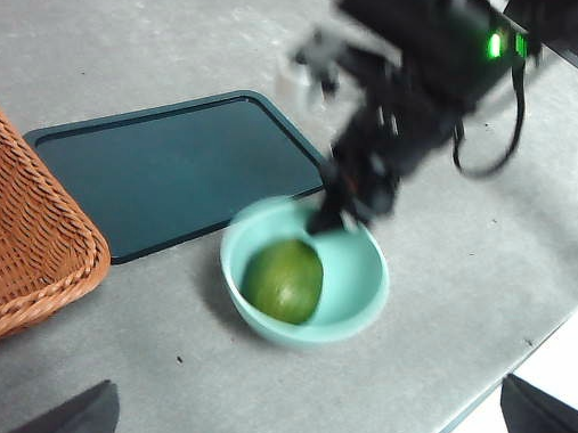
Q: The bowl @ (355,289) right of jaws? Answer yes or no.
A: Yes.
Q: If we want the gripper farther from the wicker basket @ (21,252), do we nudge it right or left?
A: right
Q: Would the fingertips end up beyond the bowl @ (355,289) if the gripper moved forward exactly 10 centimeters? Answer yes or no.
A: No.
